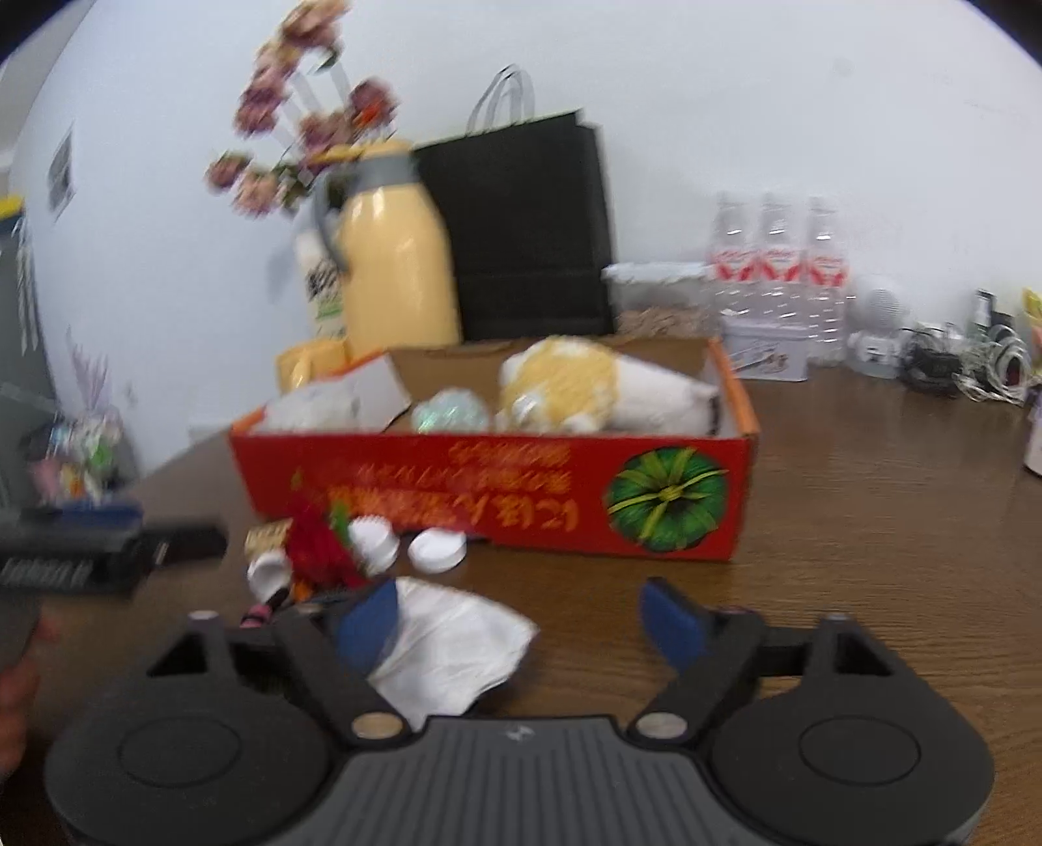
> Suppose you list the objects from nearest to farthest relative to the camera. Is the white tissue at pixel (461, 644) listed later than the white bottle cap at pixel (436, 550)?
no
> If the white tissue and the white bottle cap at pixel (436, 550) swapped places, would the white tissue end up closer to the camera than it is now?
no
